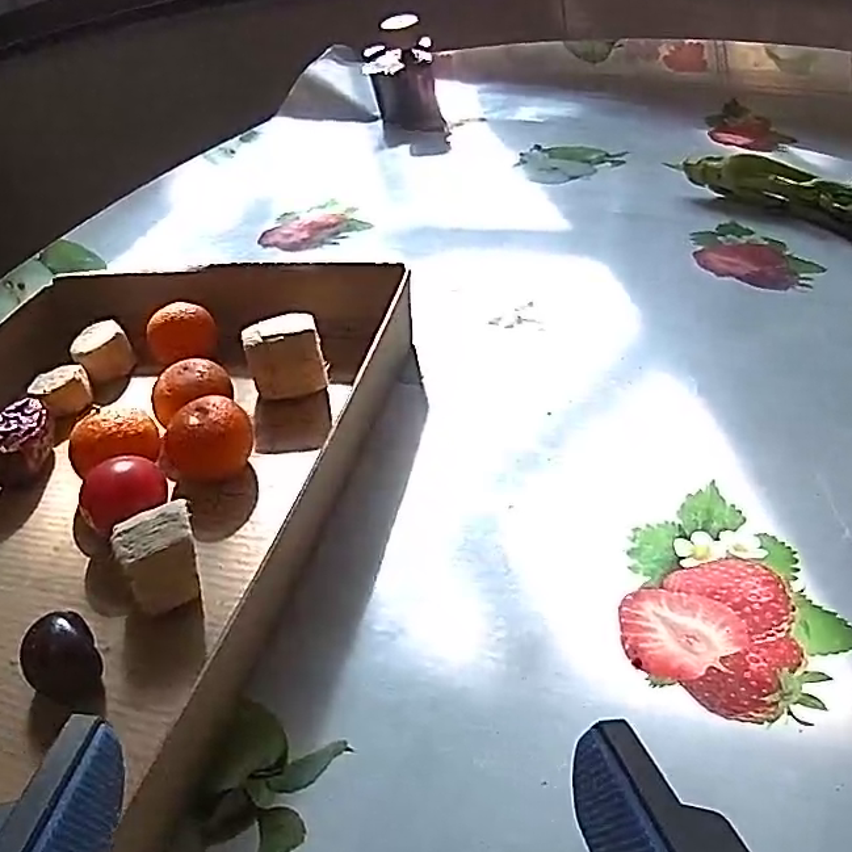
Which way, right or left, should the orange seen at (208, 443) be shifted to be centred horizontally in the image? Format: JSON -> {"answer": "right"}
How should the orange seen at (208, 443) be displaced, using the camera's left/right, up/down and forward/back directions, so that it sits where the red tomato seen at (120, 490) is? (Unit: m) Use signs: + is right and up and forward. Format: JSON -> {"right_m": -0.03, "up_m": -0.02, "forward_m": -0.02}
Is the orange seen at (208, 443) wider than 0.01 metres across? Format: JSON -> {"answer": true}
